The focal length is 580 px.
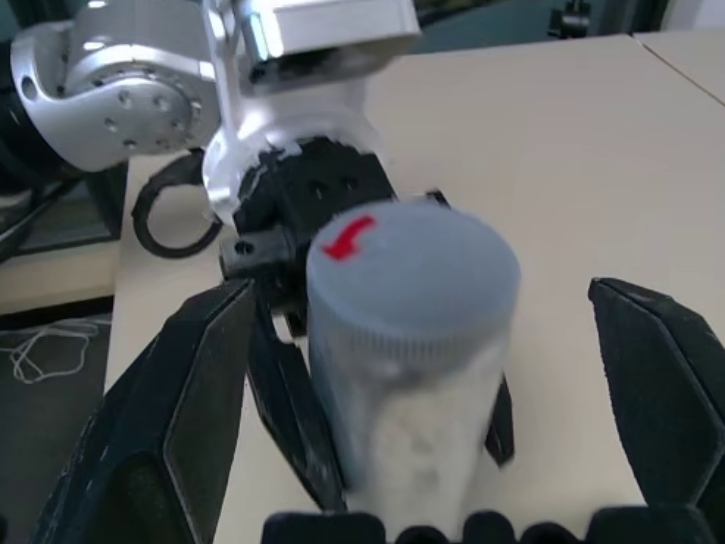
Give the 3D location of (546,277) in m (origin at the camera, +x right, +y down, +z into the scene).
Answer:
(0.133, 0.004, 0.416)

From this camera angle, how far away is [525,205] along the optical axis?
48.3 centimetres

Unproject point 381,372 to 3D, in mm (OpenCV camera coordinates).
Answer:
(4, 23, 134)

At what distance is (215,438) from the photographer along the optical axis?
99 millimetres

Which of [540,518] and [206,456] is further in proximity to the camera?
[540,518]

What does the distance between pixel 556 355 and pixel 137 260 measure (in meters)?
0.308

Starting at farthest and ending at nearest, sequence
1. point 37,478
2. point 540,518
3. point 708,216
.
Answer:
point 37,478 > point 708,216 > point 540,518

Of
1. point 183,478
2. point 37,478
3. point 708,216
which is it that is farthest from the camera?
point 37,478

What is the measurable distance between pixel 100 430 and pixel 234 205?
141 millimetres

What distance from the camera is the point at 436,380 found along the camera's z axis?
0.439 feet

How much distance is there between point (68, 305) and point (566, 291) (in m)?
1.212

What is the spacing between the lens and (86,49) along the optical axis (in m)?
0.237

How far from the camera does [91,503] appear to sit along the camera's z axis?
0.072 meters

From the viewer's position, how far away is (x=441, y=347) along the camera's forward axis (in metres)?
0.127

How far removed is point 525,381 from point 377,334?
248mm

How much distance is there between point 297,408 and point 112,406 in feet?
0.275

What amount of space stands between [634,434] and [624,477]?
0.233 meters

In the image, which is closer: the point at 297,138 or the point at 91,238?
the point at 297,138

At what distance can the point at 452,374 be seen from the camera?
0.134 meters

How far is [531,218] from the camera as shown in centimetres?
46.9

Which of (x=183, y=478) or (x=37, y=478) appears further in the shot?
(x=37, y=478)

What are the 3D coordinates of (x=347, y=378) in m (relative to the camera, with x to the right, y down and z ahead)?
(-0.003, 0.026, 0.142)

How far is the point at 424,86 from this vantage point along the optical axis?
2.178 ft
